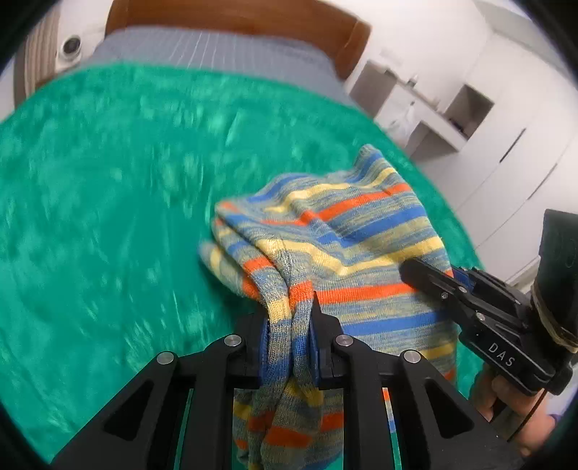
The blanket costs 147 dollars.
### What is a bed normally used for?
A bed is normally used for sleeping or resting.

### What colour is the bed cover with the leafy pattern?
The bed cover is green.

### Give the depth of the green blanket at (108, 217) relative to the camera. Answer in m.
around 0.192 metres

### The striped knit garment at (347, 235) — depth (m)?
around 0.179 metres

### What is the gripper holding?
The gripper is holding a striped piece of fabric.

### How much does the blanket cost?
147 dollars

